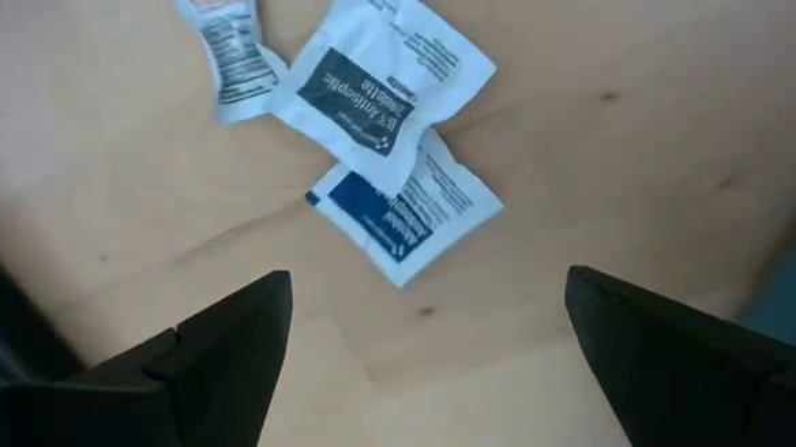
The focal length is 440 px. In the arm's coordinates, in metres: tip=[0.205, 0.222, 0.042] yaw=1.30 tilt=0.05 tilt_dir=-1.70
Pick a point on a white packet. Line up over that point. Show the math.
White packet: at (404, 228)
Where the gripper would land: (421, 213)
Offset right in the picture ~ -0.005 m
Offset up in the picture ~ -0.007 m
Picture right, in the arm's axes = (cos(yaw), sin(yaw)) = (cos(1.30), sin(1.30)) = (0.267, 0.964)
Picture up, in the arm's axes = (-sin(yaw), cos(yaw)) = (-0.964, 0.267)
Move = offset right * picture right + offset up * picture up = -0.005 * (0.267, 0.964) + (-0.007) * (-0.964, 0.267) = (0.005, -0.007) m
New position = tip + move = (0.205, 0.222) + (0.005, -0.007) = (0.210, 0.215) m
Length of the move = sqrt(0.005**2 + (-0.007)**2) = 0.009 m
Already lined up (within 0.02 m)? 0.009 < 0.02, so yes
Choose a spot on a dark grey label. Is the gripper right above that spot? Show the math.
Dark grey label: at (344, 91)
Where the gripper would land: (421, 213)
Offset right in the picture ~ -0.025 m
Offset up in the picture ~ 0.041 m
Picture right, in the arm's axes = (cos(yaw), sin(yaw)) = (cos(1.30), sin(1.30)) = (0.267, 0.964)
Picture up, in the arm's axes = (-sin(yaw), cos(yaw)) = (-0.964, 0.267)
Move = offset right * picture right + offset up * picture up = -0.025 * (0.267, 0.964) + 0.041 * (-0.964, 0.267) = (-0.046, -0.013) m
New position = tip + move = (0.205, 0.222) + (-0.046, -0.013) = (0.159, 0.209) m
Length of the move = sqrt((-0.046)**2 + (-0.013)**2) = 0.048 m
Lined up (within 0.02 m)? 0.048 >= 0.02, so no
